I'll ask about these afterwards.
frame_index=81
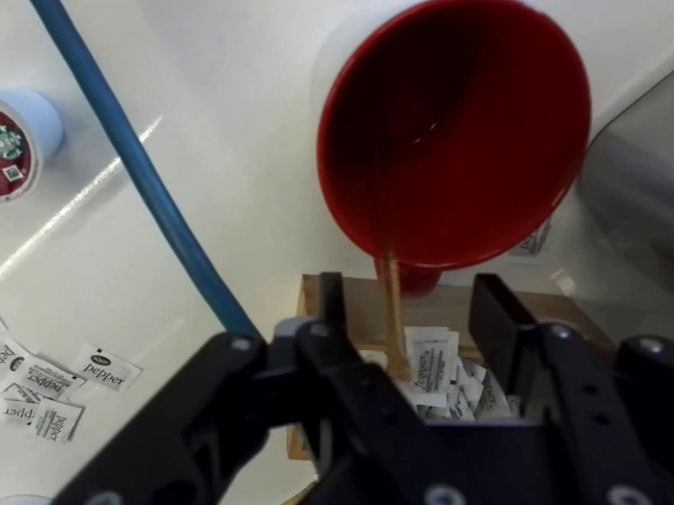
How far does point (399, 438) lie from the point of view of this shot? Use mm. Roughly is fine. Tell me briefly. Around 82 mm.
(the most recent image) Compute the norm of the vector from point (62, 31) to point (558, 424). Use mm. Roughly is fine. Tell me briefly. Estimated: 177 mm.
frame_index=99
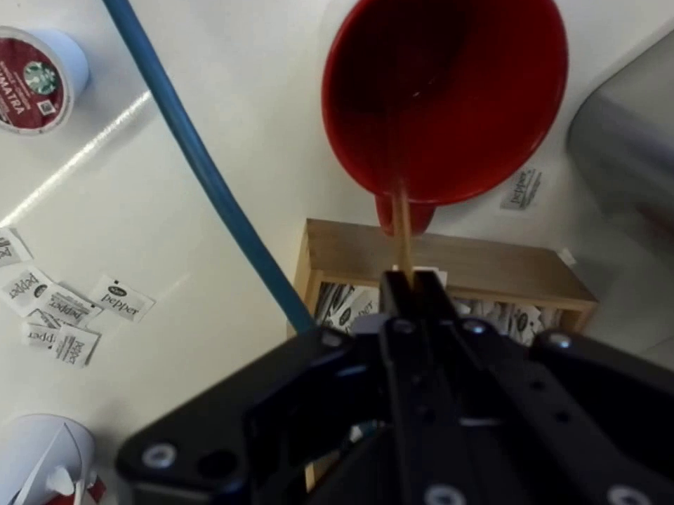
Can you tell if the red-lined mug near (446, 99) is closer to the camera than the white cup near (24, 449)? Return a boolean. True
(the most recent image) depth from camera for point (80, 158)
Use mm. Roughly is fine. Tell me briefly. Close to 296 mm.
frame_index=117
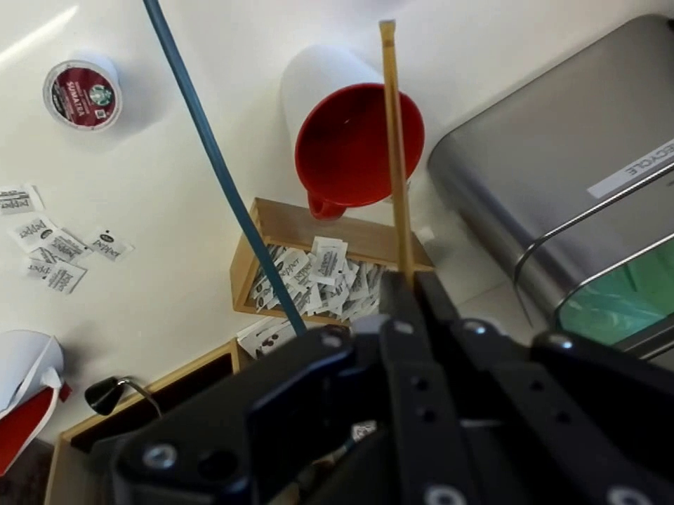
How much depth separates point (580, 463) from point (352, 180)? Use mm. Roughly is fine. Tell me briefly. Roughly 316 mm.
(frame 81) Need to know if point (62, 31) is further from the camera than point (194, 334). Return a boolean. False
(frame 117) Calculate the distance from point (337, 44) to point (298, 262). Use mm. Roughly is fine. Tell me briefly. ~183 mm
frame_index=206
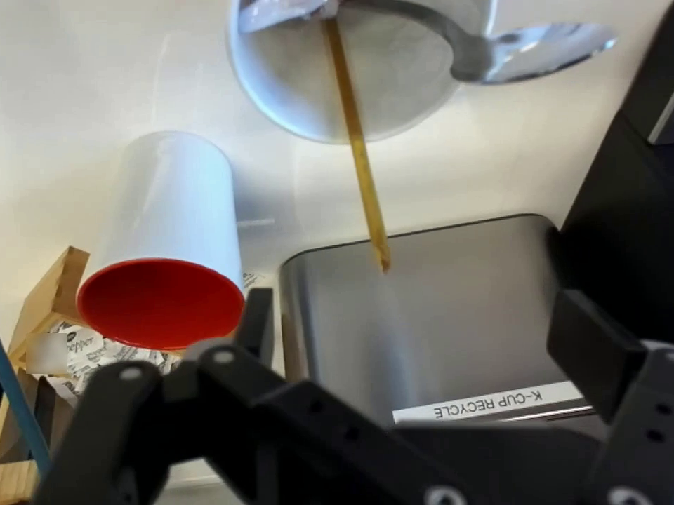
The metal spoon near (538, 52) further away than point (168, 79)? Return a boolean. False
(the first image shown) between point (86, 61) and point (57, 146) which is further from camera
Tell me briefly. Looks like point (57, 146).
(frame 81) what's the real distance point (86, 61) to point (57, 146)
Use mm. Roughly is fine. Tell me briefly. Somewhere around 102 mm.
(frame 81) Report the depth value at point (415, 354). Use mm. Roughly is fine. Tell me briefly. About 262 mm from the camera.
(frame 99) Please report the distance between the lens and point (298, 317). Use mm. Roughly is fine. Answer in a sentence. That's 201 mm.
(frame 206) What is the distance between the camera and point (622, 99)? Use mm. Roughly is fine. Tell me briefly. About 349 mm from the camera.
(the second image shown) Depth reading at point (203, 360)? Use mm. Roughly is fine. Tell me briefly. 388 mm, roughly.
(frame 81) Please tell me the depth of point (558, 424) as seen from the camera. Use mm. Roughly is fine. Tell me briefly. 90 mm or so.
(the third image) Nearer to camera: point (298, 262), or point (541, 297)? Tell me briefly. point (541, 297)
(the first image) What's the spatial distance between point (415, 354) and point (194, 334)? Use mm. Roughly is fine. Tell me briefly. 142 mm
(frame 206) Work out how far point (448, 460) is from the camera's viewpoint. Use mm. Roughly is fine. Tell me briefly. Maybe 87 mm.
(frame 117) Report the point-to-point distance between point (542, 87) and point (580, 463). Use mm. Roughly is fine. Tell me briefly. 442 mm or so.
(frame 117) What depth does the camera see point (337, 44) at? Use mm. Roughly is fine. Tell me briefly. 409 mm, roughly.
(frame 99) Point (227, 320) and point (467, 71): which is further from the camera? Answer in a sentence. Point (227, 320) is farther.
